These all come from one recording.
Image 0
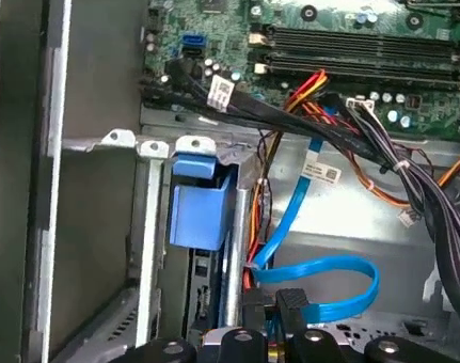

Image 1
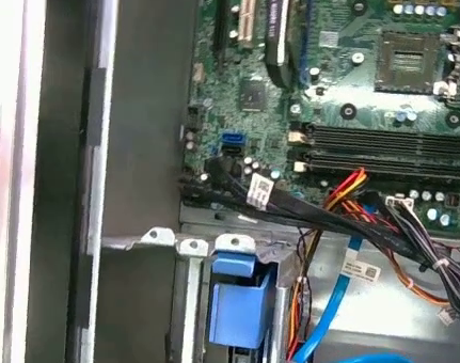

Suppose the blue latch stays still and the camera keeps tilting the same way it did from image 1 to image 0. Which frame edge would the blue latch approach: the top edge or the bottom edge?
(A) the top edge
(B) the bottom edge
A
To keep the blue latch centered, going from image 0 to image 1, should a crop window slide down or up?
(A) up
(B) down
B
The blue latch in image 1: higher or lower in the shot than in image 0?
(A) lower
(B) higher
A
